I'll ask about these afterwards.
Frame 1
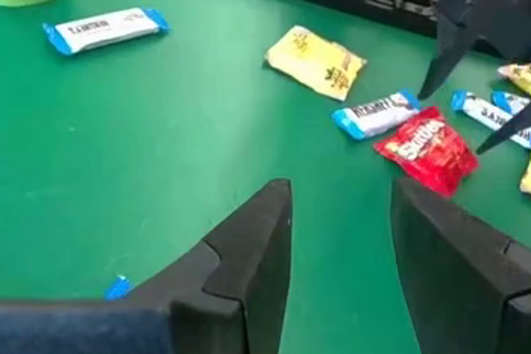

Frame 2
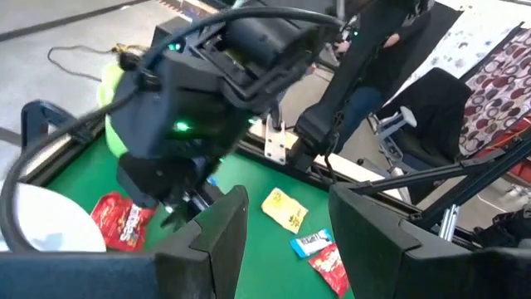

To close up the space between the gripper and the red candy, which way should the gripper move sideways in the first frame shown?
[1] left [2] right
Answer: [2]
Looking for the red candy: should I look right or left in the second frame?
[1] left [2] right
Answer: [1]
